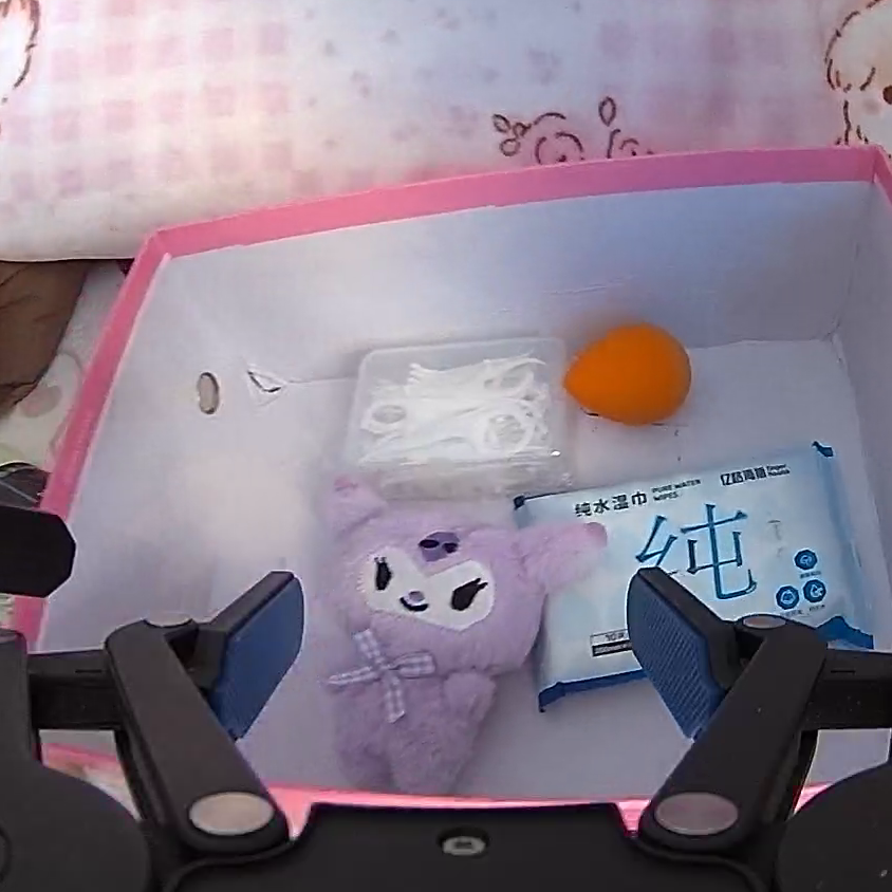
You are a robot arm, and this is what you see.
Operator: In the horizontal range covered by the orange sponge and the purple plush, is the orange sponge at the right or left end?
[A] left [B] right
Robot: [B]
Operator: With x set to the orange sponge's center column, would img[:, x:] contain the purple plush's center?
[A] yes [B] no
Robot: [B]
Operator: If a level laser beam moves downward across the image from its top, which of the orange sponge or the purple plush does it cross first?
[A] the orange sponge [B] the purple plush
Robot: [A]
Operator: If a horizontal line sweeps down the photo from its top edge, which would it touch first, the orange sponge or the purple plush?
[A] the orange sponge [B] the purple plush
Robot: [A]
